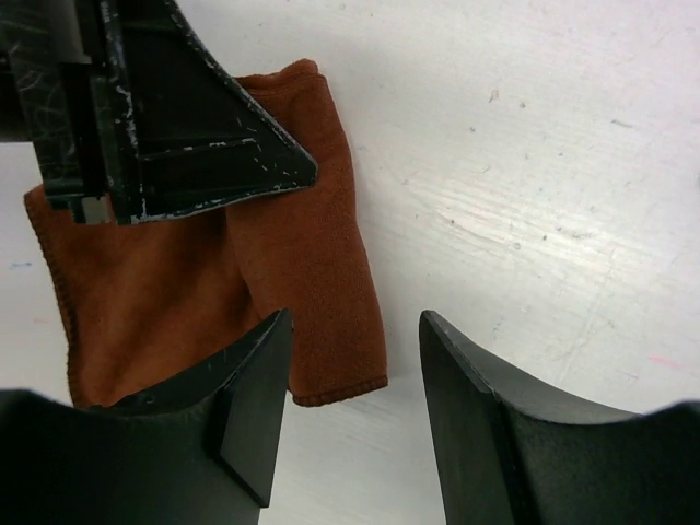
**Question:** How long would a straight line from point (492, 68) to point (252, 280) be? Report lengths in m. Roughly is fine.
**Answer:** They're about 0.16 meters apart.

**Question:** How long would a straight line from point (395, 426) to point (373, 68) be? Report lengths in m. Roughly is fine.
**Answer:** They're about 0.19 meters apart.

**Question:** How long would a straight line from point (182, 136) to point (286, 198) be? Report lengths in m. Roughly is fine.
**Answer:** They're about 0.05 meters apart.

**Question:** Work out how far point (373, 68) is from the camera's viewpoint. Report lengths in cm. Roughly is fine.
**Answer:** Roughly 23 centimeters.

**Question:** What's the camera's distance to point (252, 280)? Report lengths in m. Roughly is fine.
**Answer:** I'd say 0.20 meters.

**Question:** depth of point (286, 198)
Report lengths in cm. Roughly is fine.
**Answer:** 19 centimeters from the camera.

